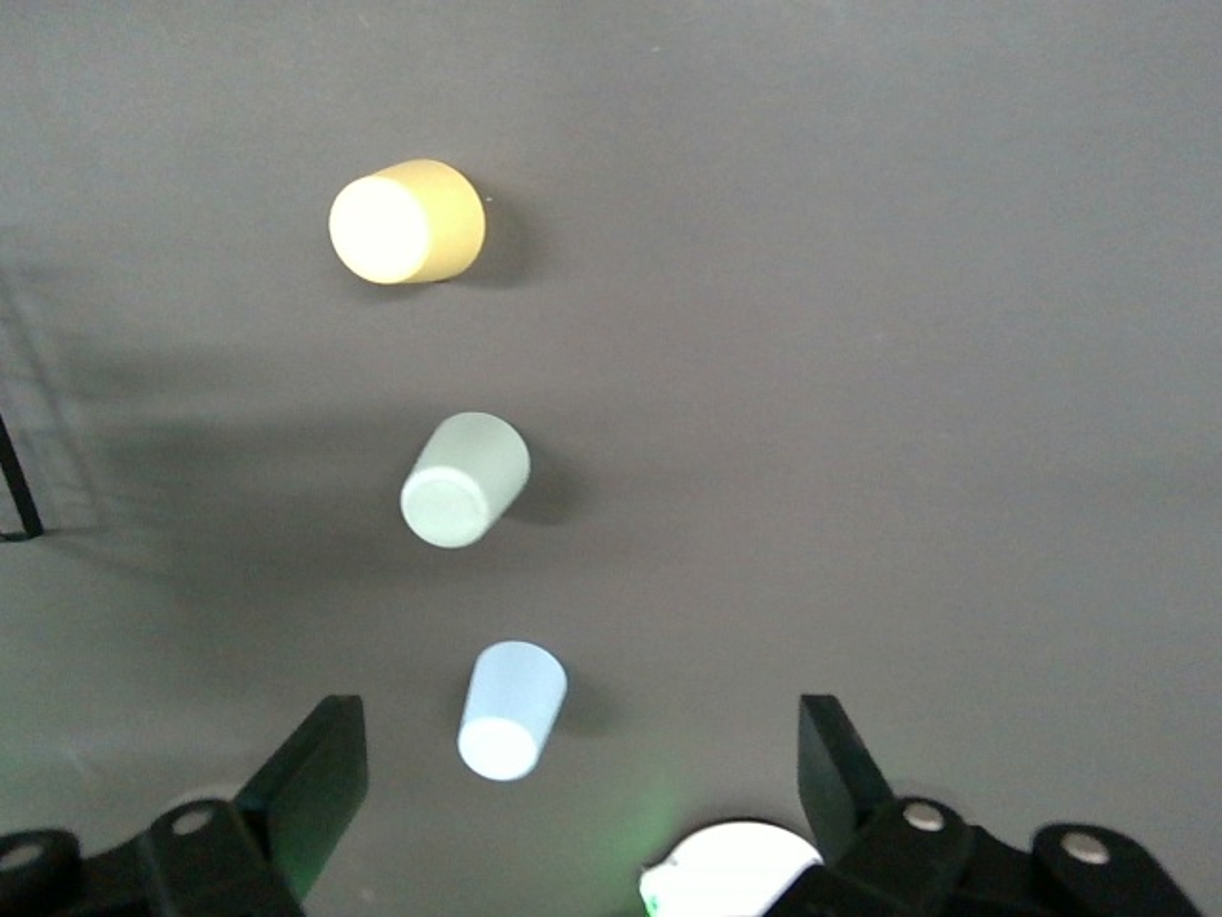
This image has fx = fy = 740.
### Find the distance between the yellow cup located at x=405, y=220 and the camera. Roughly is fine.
About 0.40 metres from the camera.

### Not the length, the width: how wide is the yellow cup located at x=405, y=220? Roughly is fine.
0.07 metres

